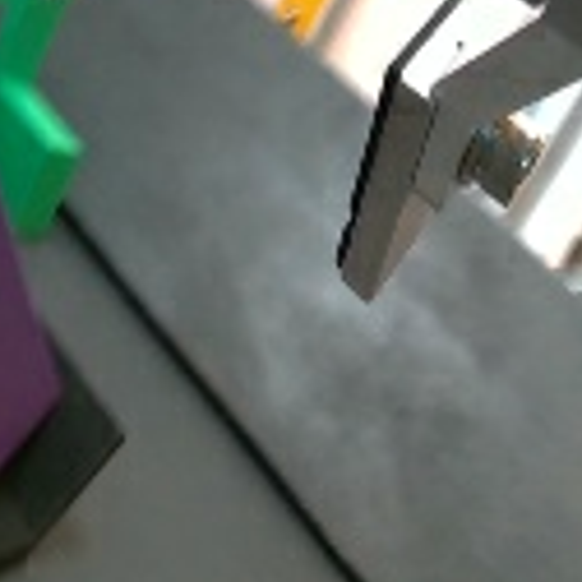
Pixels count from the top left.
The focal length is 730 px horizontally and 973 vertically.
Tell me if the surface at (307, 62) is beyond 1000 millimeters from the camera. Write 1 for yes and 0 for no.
0
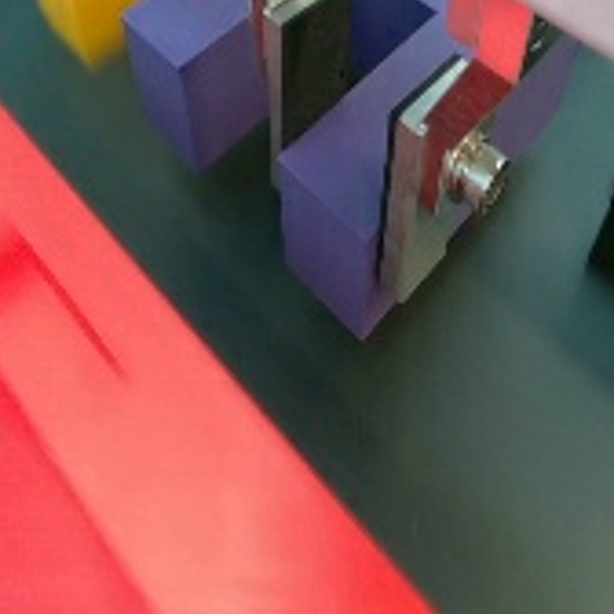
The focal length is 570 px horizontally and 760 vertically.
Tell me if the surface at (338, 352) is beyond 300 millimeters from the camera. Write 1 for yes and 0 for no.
0
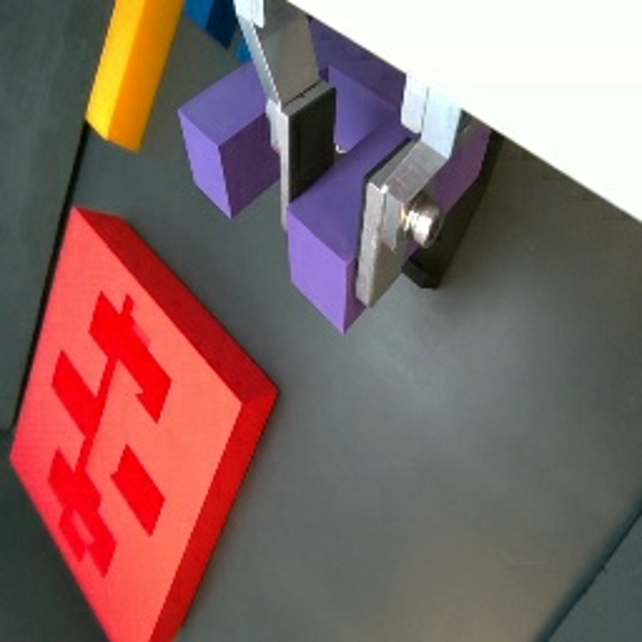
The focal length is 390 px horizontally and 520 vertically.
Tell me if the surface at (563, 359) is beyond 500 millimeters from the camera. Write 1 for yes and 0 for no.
0
